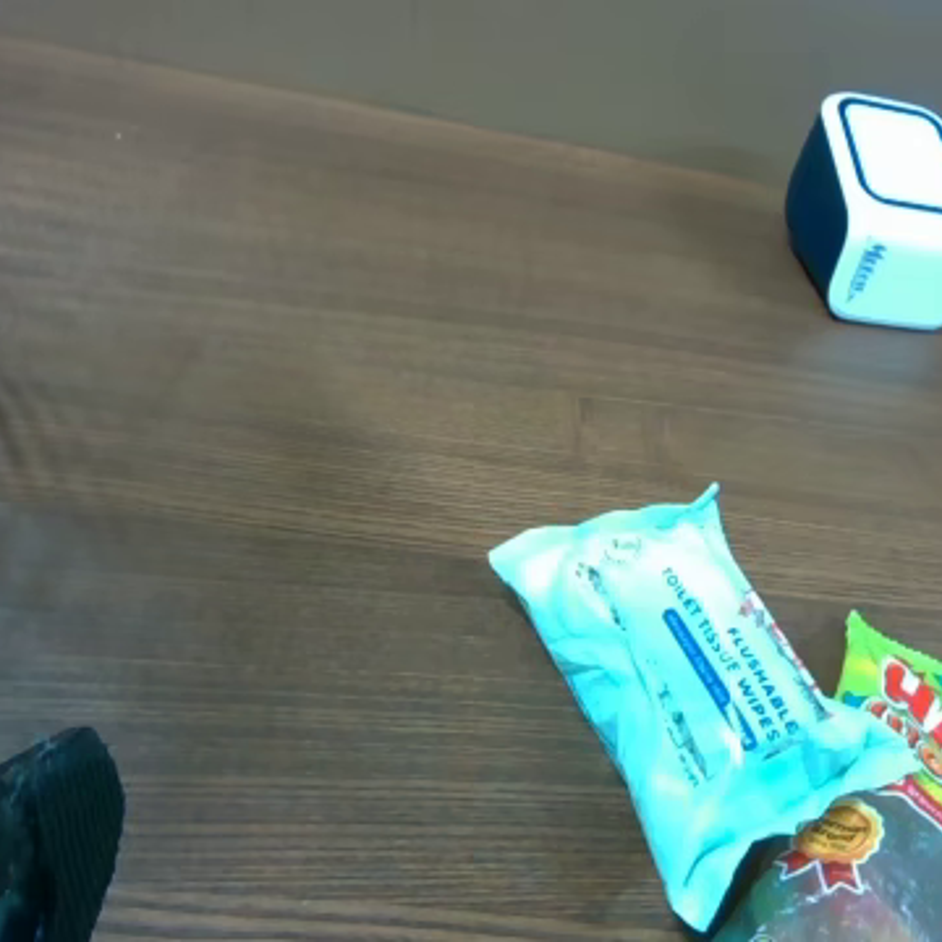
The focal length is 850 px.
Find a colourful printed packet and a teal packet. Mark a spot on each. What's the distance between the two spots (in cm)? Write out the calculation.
Colourful printed packet: pixel (880, 875), depth: about 21.5 cm
Teal packet: pixel (741, 749), depth: about 22.0 cm
Offset in the image plane: about 4.6 cm
Depth offset = 22.0 - 21.5 = 0.5 cm
Total distance = sqrt(offset in the image plane^2 + depth offset^2) = sqrt(4.6^2 + 0.5^2) = 4.6 cm
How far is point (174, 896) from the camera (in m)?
0.20
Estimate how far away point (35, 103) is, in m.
0.48
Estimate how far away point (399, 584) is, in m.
0.29
